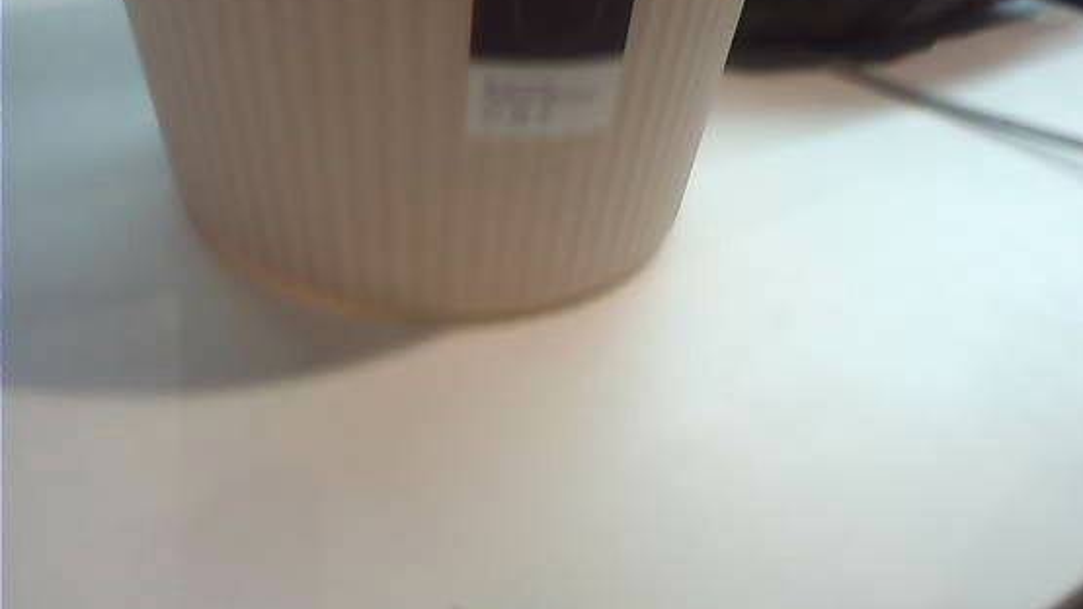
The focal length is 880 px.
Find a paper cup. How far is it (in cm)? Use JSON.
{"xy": [436, 61], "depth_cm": 22.6}
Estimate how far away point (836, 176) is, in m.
0.419
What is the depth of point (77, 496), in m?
0.224
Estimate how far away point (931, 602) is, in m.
0.241
